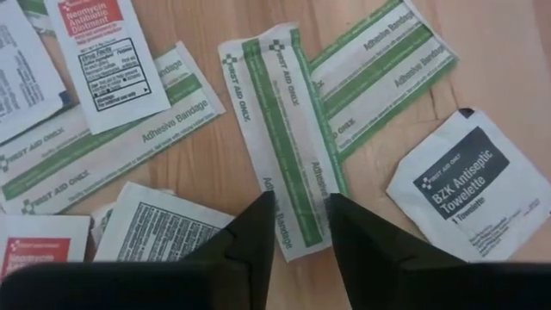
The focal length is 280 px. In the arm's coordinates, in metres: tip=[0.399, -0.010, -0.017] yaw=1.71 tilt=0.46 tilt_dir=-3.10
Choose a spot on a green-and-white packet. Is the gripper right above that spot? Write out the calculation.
Green-and-white packet: at (289, 142)
Spot straight below the gripper: (302, 203)
Gap right in the picture ≈ -0.005 m
Gap up in the picture ≈ 0.024 m
Picture right, in the arm's axes = (cos(yaw), sin(yaw)) = (cos(1.71), sin(1.71)) = (-0.139, 0.990)
Picture up, in the arm's axes = (-sin(yaw), cos(yaw)) = (-0.990, -0.139)
Move = gap right * picture right + gap up * picture up = -0.005 * (-0.139, 0.990) + 0.024 * (-0.990, -0.139) = (-0.023, -0.008) m
Goal = tip + move = (0.399, -0.010) + (-0.023, -0.008) = (0.376, -0.018) m
Length of the move = sqrt((-0.023)^2 + (-0.008)^2) = 0.024 m
Lined up (within 0.02 m)? 0.024 >= 0.02, so no
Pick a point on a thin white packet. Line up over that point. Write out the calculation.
Thin white packet: at (469, 189)
Spot straight below the gripper: (302, 203)
Gap right in the picture ≈ 0.069 m
Gap up in the picture ≈ 0.005 m
Picture right, in the arm's axes = (cos(yaw), sin(yaw)) = (cos(1.71), sin(1.71)) = (-0.139, 0.990)
Picture up, in the arm's axes = (-sin(yaw), cos(yaw)) = (-0.990, -0.139)
Move = gap right * picture right + gap up * picture up = 0.069 * (-0.139, 0.990) + 0.005 * (-0.990, -0.139) = (-0.015, 0.068) m
Goal = tip + move = (0.399, -0.010) + (-0.015, 0.068) = (0.384, 0.058) m
Length of the move = sqrt((-0.015)^2 + 0.068^2) = 0.070 m
Lined up before the move (within 0.02 m)? 0.070 >= 0.02, so no
